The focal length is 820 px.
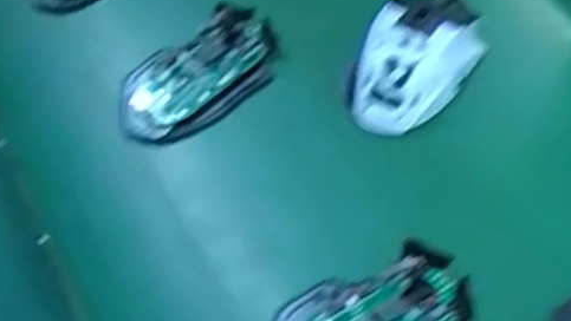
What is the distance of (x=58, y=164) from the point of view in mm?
558

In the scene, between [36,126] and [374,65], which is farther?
[36,126]

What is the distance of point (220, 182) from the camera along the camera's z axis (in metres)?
0.55

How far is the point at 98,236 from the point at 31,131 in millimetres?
110

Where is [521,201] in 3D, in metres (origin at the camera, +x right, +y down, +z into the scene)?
(0.179, 0.031, 0.608)

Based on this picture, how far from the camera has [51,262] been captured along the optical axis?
514mm

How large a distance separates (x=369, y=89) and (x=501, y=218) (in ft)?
0.53

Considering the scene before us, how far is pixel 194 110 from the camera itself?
559mm

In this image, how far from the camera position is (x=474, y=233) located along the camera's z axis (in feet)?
1.99

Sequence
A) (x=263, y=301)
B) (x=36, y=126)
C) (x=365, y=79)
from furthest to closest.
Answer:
(x=36, y=126), (x=365, y=79), (x=263, y=301)

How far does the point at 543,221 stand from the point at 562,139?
6.3 centimetres

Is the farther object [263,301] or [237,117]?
[237,117]

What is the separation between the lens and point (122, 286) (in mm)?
489

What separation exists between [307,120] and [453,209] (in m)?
0.13

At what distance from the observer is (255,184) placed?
554 mm

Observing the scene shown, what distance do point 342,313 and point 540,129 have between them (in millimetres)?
256

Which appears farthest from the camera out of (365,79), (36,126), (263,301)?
(36,126)

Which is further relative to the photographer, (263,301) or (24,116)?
(24,116)

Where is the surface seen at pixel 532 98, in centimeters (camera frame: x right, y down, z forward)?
(18.9, -4.8, 61.7)

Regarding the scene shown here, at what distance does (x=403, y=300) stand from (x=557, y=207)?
0.695 ft

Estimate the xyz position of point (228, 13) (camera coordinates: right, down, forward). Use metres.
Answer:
(-0.039, -0.103, 0.588)

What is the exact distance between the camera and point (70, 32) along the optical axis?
652 millimetres

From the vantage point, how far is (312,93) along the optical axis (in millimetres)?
588
